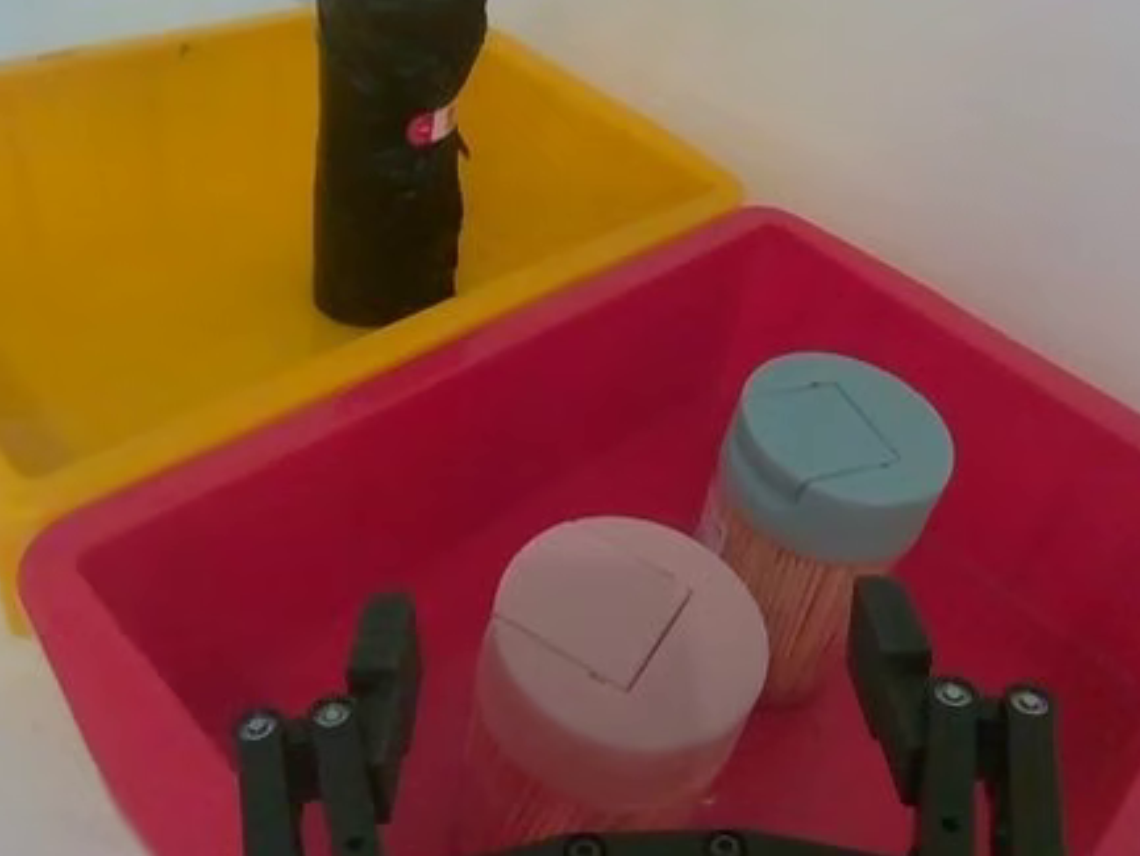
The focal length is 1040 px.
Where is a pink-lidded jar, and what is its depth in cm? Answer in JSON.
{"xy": [617, 649], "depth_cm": 17.7}
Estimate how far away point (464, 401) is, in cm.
25.6
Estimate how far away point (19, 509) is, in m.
0.194
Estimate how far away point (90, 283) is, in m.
0.350
